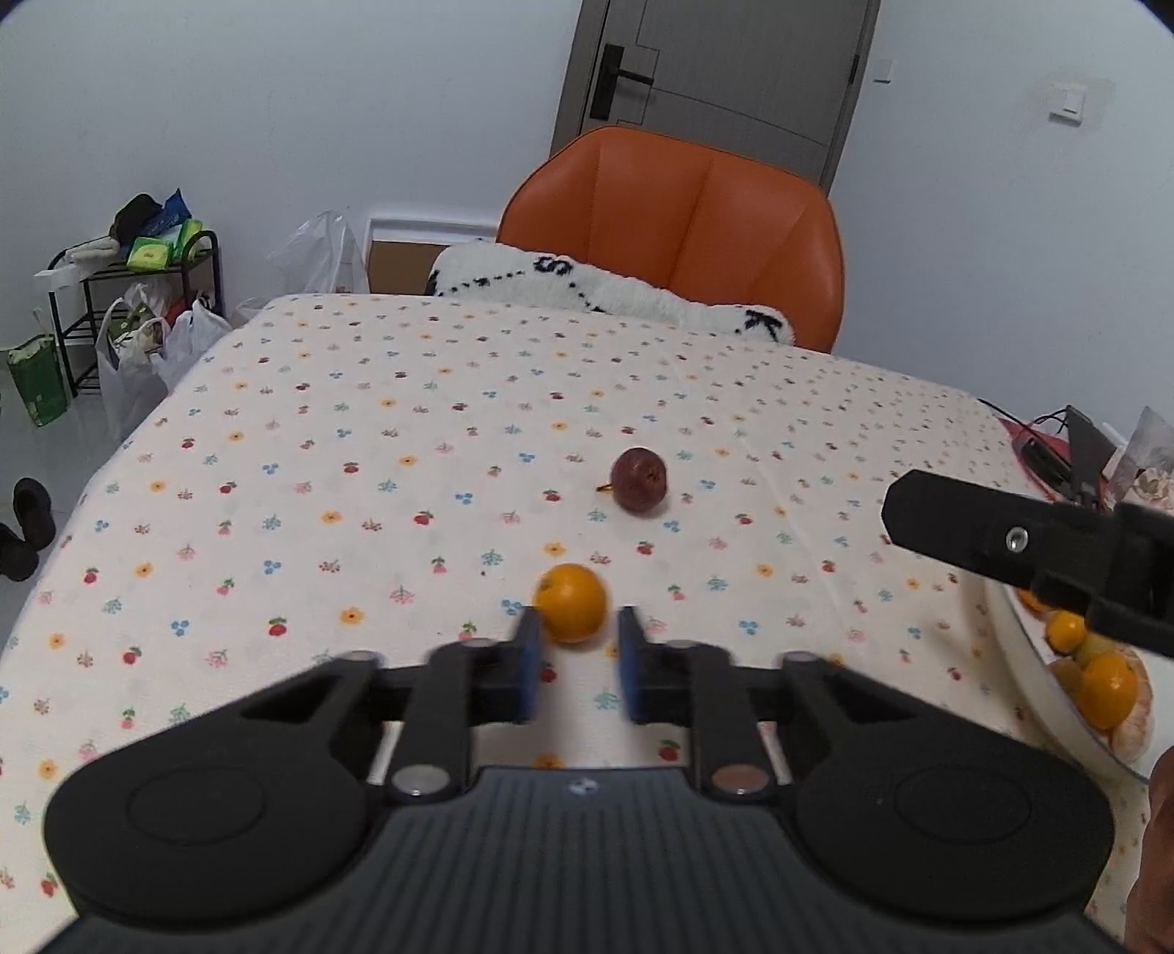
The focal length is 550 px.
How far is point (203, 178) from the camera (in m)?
1.128
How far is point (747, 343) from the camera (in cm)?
43.4
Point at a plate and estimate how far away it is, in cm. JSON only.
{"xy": [1026, 654], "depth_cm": 15.7}
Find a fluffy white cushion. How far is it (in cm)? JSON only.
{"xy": [610, 290], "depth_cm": 63.8}
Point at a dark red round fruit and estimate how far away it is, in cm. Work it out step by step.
Location: (640, 480)
Edges: (624, 509), (656, 453)
Span in pixels = √((656 − 624)² + (509 − 453)²) = 64 px
Actual span ≈ 2.7 cm
Distance = focal length × actual span ÷ span in pixels = 550 × 2.7 ÷ 64 = 23.2 cm
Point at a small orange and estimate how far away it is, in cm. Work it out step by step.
Location: (570, 602)
Edges: (553, 566), (591, 639)
Span in pixels = √((591 − 553)² + (639 − 566)²) = 82 px
Actual span ≈ 2.6 cm
Distance = focal length × actual span ÷ span in pixels = 550 × 2.6 ÷ 82 = 17.4 cm
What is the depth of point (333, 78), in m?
1.050
